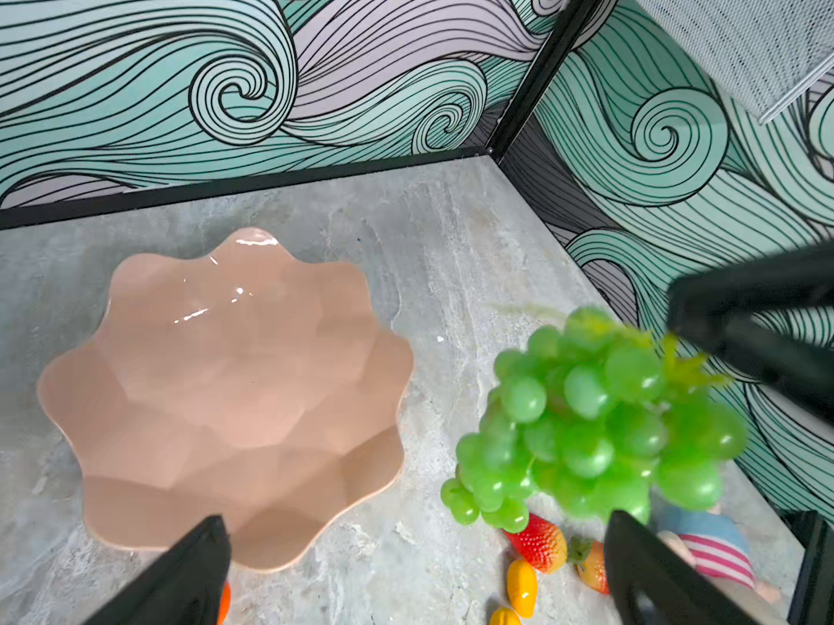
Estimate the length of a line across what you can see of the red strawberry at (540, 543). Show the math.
Real size: about 4.1 cm
Edge pixels: (523, 557), (560, 530)
Size in pixels = sqrt((560 - 523)^2 + (557 - 530)^2) = 46 px
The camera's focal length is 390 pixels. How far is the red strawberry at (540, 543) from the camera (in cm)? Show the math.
Depth = focal length * real size / size in pixels = 390 * 4.1 / 46 = 34.8 cm
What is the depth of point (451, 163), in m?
0.651
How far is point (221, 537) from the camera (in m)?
0.090
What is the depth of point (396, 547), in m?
0.331
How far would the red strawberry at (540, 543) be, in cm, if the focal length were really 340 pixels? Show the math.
Depth = focal length * real size / size in pixels = 340 * 4.1 / 46 = 30.3 cm
